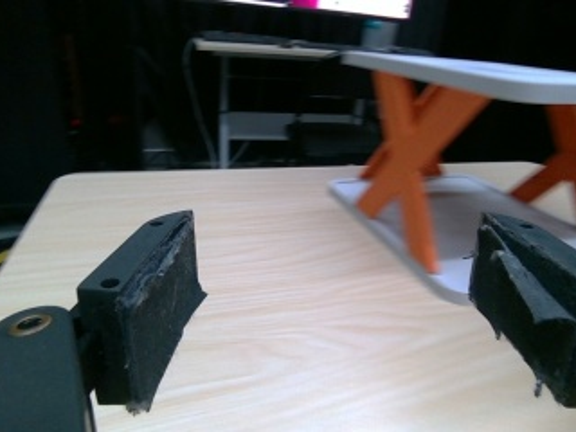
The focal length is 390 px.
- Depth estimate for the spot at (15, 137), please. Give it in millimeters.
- 1505 mm
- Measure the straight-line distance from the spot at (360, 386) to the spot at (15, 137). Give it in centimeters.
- 171.1 cm
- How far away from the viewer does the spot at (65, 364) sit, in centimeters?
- 5.5 cm
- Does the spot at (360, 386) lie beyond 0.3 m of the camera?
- no
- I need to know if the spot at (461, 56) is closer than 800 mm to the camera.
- no
